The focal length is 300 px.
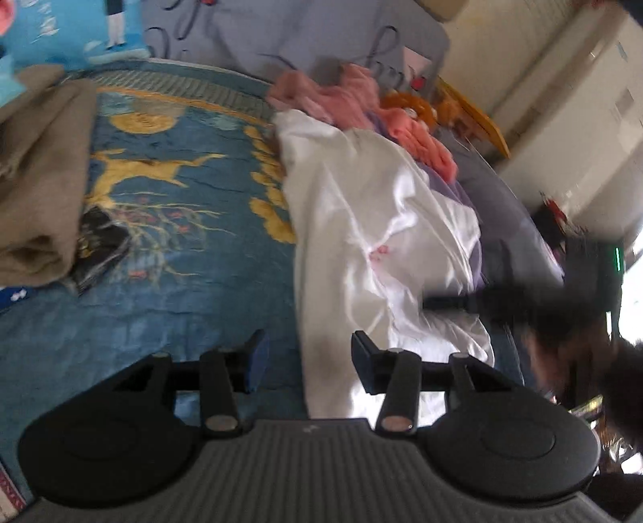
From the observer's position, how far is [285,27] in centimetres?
51.6

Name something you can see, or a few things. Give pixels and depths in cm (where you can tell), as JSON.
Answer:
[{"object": "white garment", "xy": [361, 225], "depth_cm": 35.5}, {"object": "blue quilt", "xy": [168, 257], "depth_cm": 23.8}, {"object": "folded brown sweater", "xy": [36, 172]}, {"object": "black packet", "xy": [100, 241], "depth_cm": 19.3}]

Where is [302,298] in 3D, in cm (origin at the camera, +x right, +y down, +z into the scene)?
(-0.5, 3.2, 27.9)

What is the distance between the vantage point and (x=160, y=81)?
0.421 metres

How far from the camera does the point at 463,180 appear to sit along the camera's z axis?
67.0 centimetres

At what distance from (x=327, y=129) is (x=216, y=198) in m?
0.194

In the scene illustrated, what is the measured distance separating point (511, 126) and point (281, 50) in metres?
0.931

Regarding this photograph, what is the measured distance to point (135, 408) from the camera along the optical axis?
0.057 metres

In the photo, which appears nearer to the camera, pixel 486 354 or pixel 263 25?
pixel 486 354

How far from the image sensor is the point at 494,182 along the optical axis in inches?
25.48

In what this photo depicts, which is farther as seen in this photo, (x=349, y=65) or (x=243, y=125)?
(x=349, y=65)

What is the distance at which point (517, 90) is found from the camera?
933mm

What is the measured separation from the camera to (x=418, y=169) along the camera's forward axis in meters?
0.421

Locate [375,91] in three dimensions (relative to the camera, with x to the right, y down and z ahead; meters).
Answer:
(0.159, -0.408, 0.619)

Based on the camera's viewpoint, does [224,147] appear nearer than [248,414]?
No

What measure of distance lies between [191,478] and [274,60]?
0.724 metres

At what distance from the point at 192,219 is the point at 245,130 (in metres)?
0.236

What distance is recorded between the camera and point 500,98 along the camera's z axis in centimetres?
101.9
